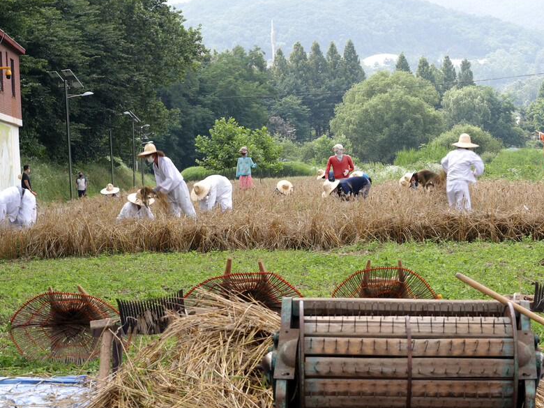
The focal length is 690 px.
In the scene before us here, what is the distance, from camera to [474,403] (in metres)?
3.50

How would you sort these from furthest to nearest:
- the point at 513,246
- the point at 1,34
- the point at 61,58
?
the point at 61,58 → the point at 1,34 → the point at 513,246

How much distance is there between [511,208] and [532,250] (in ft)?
8.06

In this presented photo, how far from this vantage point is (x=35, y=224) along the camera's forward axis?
12.4 m

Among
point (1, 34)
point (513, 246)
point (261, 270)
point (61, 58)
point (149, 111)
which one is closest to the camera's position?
point (261, 270)

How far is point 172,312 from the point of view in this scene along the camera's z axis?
15.4 ft

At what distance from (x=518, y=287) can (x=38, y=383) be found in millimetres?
5003

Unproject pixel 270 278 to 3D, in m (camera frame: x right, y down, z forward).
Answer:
(-0.01, 0.54, 4.98)

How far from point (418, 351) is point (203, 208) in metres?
10.9

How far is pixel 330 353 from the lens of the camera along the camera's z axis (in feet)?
11.5

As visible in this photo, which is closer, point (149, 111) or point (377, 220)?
point (377, 220)

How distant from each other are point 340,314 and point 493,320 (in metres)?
0.84

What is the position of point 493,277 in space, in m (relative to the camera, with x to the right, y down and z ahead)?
(2.65, 0.88, 8.22)

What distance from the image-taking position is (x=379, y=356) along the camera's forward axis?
138 inches

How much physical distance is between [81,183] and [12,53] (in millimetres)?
6372

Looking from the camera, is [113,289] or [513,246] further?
[513,246]

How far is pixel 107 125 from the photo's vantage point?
4190 cm

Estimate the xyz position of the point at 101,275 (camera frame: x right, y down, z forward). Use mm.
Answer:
(-2258, 942, 9251)

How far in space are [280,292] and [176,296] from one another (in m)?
0.75

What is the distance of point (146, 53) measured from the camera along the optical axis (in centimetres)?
4332

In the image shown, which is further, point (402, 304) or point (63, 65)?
point (63, 65)

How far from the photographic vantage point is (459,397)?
348 cm

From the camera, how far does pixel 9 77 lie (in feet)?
94.9
